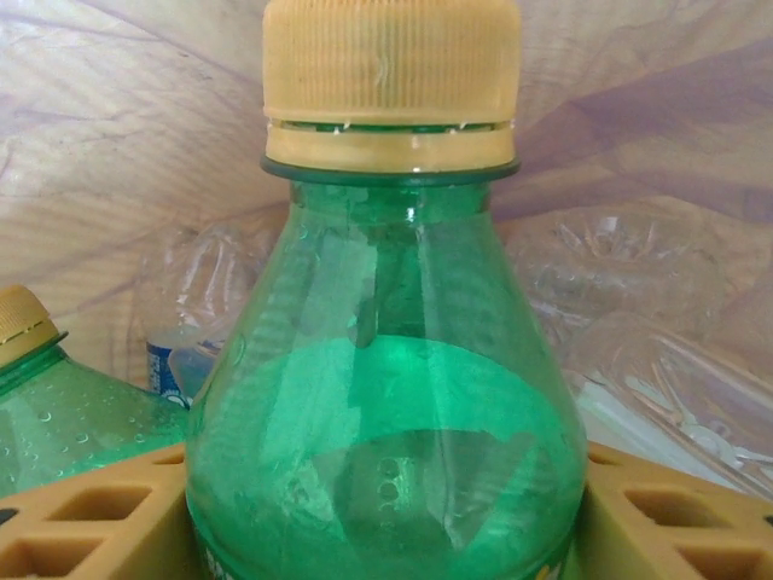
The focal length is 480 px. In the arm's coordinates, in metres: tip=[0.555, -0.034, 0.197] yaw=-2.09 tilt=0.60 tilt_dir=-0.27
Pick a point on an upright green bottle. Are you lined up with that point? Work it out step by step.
Upright green bottle: at (387, 399)
Where the gripper would land if it went straight down: (387, 458)
Gap right in the image: about 0.006 m
Gap up in the image: about 0.016 m
Image right, in the arm's axes = (cos(yaw), sin(yaw)) = (cos(-2.09), sin(-2.09)) = (-0.496, -0.868)
Image up, in the arm's axes = (-sin(yaw), cos(yaw)) = (0.868, -0.496)
Move = gap right * image right + gap up * image up = 0.006 * (-0.496, -0.868) + 0.016 * (0.868, -0.496) = (0.011, -0.013) m
Target = tip + move = (0.555, -0.034) + (0.011, -0.013) = (0.566, -0.047) m
Length of the move = sqrt(0.011^2 + (-0.013)^2) = 0.017 m
Lined up (within 0.02 m)? 0.017 < 0.02, so yes
